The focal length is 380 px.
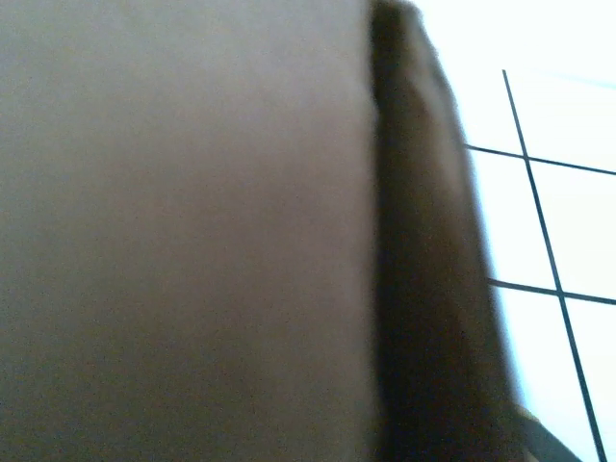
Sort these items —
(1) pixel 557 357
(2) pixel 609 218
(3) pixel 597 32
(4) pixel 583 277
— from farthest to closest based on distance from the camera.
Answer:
(3) pixel 597 32, (2) pixel 609 218, (4) pixel 583 277, (1) pixel 557 357

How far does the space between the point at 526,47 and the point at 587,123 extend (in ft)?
0.285

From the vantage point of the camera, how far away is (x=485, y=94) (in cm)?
28.7

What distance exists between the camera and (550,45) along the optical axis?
0.319m

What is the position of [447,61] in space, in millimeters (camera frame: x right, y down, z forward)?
(112, -139, 303)

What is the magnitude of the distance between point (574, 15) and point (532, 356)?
28.3cm

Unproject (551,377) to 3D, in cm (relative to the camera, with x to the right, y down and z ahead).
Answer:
(11.7, 6.9, 18.1)

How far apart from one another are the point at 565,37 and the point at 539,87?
0.188 ft

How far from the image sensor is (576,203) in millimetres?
241

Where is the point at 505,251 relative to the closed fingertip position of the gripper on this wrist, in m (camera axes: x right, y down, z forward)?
(0.111, -0.025, 0.122)

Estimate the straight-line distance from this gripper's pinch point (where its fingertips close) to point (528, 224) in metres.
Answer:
0.192

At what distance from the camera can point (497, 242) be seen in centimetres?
21.8

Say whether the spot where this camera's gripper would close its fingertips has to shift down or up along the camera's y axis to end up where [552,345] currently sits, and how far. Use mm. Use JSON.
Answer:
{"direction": "down", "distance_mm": 21}

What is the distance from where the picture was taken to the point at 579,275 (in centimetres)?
21.3

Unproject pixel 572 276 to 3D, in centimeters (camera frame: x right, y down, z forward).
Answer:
(14.9, 2.3, 21.2)

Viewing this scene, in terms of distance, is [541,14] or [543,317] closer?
[543,317]

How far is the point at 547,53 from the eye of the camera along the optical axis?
0.321m

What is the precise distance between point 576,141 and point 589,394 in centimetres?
18.2

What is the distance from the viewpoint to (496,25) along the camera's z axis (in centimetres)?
31.2

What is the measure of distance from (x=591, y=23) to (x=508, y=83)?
88 mm

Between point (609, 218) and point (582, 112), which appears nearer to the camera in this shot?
point (609, 218)

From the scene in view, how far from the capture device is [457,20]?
1.022 ft

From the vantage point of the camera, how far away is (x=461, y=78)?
293 mm

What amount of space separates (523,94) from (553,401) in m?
0.227

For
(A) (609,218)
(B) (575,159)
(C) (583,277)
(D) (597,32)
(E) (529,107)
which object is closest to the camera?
(C) (583,277)
